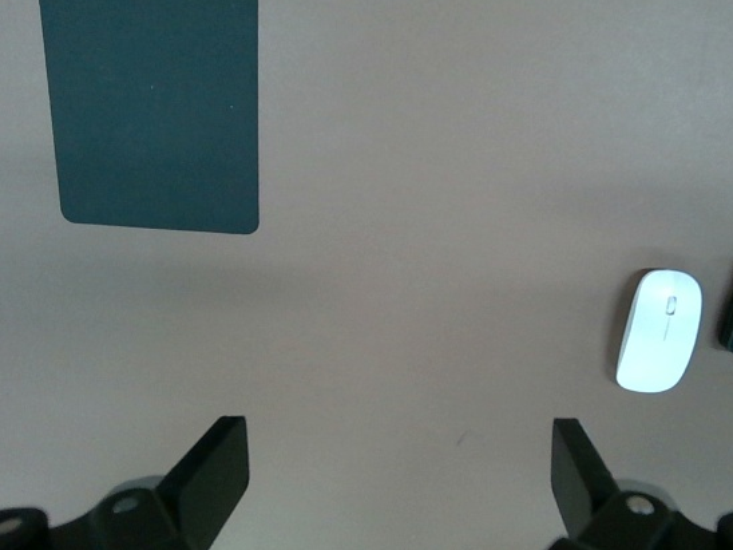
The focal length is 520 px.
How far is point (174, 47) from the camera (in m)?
0.39
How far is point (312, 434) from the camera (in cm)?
47.8
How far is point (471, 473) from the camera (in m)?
0.49
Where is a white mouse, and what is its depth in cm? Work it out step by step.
Location: (664, 319)
Edge pixels: (646, 391), (676, 270)
Span in the image = √((676 - 646)² + (391 - 270)²) = 125 px
Physical span ≈ 10.9 cm
Depth = focal length · physical span / span in the image = 520 · 10.9 / 125 = 45.3 cm
